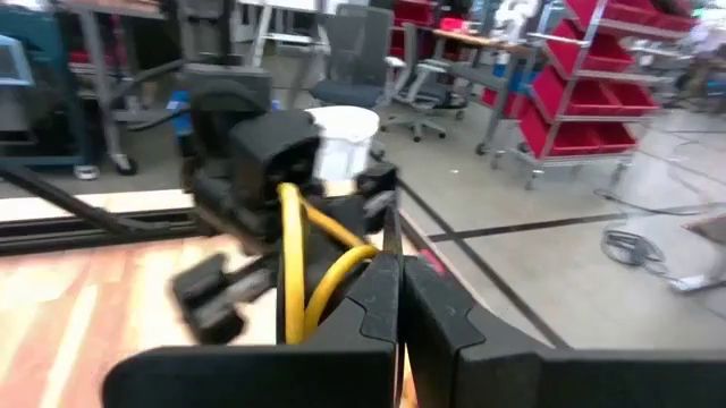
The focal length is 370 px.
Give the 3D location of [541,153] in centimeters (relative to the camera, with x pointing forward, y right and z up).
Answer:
(286.1, 138.6, 41.1)

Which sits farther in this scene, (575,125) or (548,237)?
(575,125)

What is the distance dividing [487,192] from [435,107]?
137.2 centimetres

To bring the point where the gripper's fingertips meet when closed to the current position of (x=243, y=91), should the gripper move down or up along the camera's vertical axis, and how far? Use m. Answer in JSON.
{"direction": "up", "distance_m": 0.098}

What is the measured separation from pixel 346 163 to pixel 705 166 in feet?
14.492

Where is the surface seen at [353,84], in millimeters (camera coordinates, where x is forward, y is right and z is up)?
(2999, -93, 995)

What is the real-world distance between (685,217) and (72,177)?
4306 mm

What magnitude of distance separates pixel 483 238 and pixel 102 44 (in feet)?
7.856

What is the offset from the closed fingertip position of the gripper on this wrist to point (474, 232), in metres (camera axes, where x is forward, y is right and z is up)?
(2.137, 0.663, -0.147)

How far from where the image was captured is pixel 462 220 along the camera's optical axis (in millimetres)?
2351

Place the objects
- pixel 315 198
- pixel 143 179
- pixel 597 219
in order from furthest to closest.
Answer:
pixel 597 219, pixel 143 179, pixel 315 198

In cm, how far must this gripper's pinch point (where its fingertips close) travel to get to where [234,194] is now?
18.0

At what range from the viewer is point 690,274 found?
2.146 metres

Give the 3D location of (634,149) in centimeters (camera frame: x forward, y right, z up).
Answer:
(319.2, 237.3, 50.1)

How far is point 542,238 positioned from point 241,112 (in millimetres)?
2373

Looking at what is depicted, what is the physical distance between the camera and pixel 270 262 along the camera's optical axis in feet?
0.764

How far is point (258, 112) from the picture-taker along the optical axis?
0.869 ft

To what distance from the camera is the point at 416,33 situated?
353.8 centimetres

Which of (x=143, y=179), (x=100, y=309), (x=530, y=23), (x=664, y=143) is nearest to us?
(x=100, y=309)

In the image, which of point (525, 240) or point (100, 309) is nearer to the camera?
point (100, 309)

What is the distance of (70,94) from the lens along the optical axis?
1.944 m

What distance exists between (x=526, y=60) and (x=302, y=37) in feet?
8.881

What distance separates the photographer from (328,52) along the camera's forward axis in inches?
119.48

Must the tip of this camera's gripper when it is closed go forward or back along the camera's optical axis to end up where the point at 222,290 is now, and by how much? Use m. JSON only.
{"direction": "forward", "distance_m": 0.103}

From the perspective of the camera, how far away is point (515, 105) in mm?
3141

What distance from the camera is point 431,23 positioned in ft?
12.531

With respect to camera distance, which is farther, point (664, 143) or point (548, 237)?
point (664, 143)
